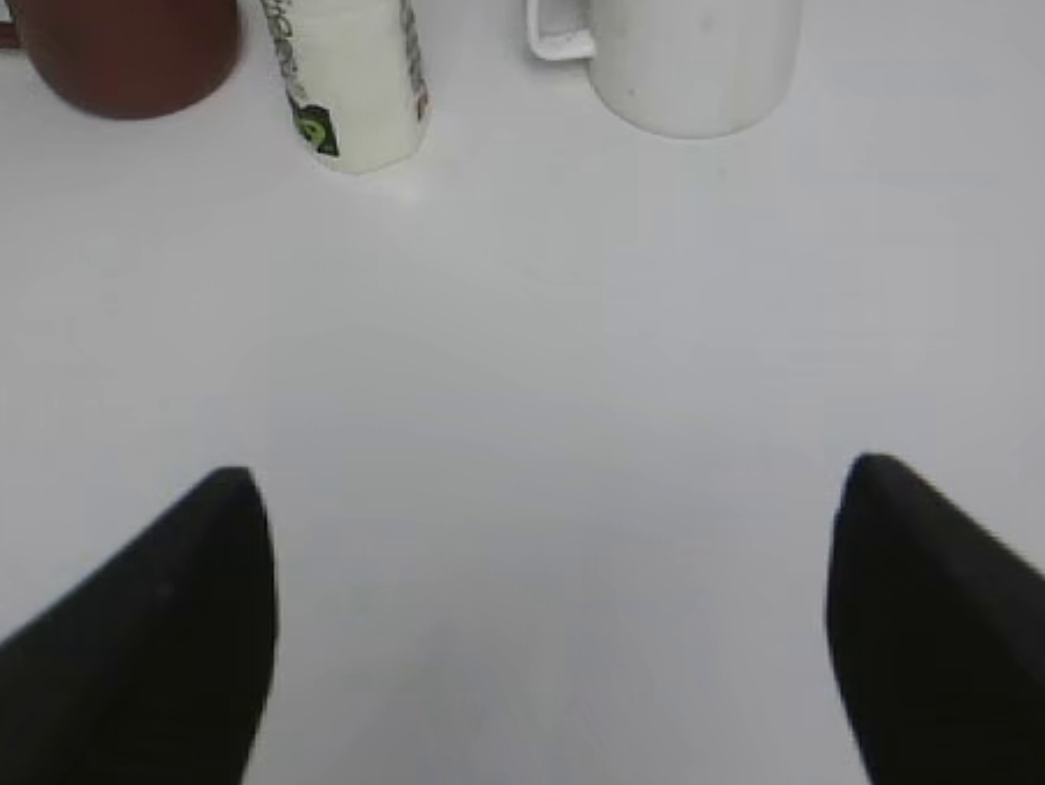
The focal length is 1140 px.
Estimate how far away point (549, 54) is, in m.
0.474
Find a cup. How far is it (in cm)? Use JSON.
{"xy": [690, 42], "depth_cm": 44.1}
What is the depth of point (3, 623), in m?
0.352
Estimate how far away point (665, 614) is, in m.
0.351
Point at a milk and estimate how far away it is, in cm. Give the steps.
Position in the image: (340, 15)
Edge pixels: (281, 68), (413, 33)
Apparent size = sqrt((413 - 281)^2 + (68 - 33)^2) = 137 px
Actual size: about 5.1 cm
Depth = focal length * actual size / apparent size = 1140 * 5.1 / 137 = 42.4 cm
